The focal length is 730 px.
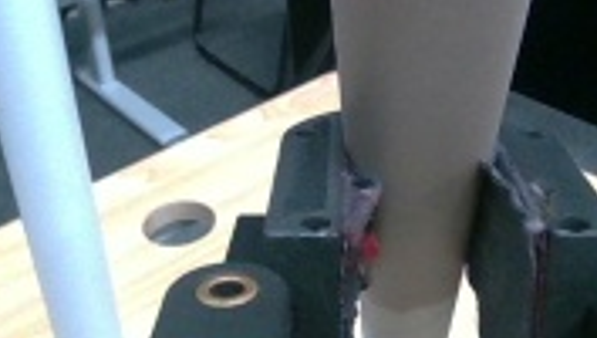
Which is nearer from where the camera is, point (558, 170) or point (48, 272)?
point (558, 170)

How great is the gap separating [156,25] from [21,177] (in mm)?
2056

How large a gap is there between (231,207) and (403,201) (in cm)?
44.2

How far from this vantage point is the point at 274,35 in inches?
83.02

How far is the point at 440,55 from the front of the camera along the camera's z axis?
0.077 meters

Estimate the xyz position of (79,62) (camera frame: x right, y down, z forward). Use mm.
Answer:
(-570, -279, 1946)

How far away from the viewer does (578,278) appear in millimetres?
75

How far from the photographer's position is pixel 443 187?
8.8cm

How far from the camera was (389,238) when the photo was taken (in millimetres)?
94

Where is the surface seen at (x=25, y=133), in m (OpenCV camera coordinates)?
(-0.071, -0.009, 0.194)

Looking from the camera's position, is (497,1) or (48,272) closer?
(497,1)

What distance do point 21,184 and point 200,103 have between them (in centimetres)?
161.4

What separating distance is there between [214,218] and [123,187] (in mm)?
81

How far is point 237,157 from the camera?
581 millimetres

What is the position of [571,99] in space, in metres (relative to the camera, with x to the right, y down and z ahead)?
(0.601, -0.152, 1.572)

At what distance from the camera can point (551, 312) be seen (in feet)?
0.249

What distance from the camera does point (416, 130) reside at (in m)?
0.083

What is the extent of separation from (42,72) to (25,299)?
0.312 metres

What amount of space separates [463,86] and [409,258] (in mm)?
27

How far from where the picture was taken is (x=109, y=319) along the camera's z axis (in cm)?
22.6
